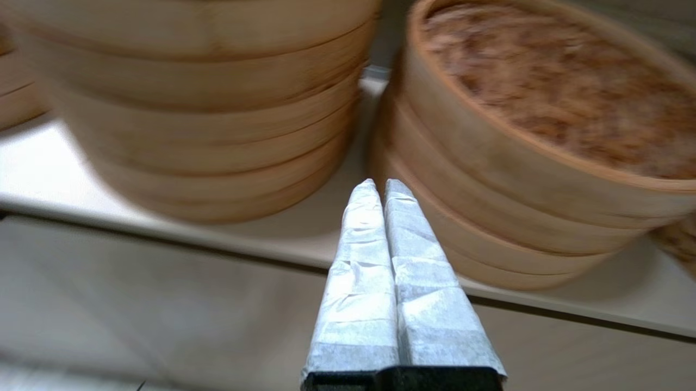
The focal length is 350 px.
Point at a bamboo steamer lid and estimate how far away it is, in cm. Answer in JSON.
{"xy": [150, 29], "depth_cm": 15.9}
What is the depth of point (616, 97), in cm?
28.2
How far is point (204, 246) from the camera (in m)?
0.312
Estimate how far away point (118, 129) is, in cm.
21.5
